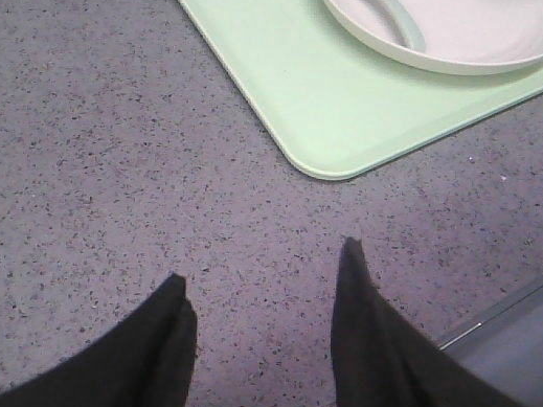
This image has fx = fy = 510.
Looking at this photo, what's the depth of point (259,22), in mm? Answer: 419 mm
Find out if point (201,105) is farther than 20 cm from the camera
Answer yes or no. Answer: yes
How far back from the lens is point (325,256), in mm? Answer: 311 mm
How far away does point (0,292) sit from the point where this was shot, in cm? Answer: 28.7 cm
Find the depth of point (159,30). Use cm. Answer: 40.9 cm
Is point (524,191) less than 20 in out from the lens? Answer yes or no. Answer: yes
